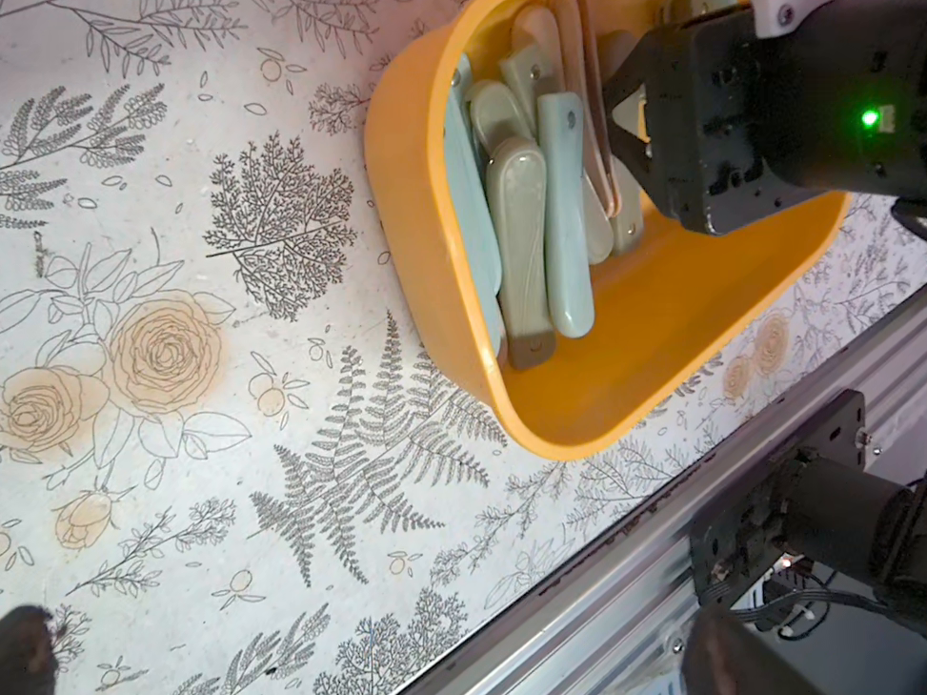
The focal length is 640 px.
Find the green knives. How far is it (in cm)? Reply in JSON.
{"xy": [567, 211], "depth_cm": 26.4}
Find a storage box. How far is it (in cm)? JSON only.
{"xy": [581, 406], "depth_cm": 26.1}
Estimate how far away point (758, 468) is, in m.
0.42
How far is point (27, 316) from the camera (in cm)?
19.9
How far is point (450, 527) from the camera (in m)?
0.30
